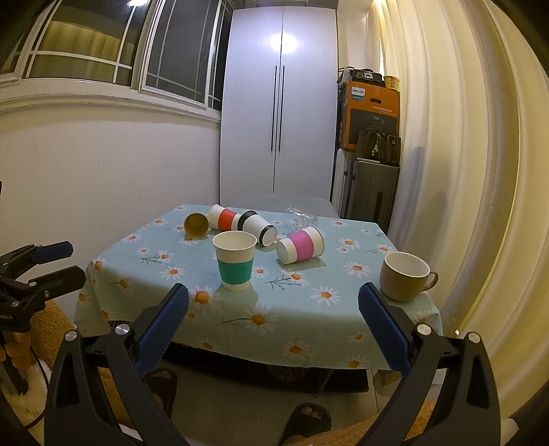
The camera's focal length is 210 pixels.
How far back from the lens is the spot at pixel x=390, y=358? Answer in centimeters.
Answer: 7 centimeters
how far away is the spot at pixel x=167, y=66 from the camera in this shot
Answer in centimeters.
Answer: 89 centimeters
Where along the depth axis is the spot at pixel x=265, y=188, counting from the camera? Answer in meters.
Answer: 1.86 meters
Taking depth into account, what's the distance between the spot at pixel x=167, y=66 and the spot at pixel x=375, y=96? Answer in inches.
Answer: 56 inches
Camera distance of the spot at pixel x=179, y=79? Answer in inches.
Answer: 41 inches
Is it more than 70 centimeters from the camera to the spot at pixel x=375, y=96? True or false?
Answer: True
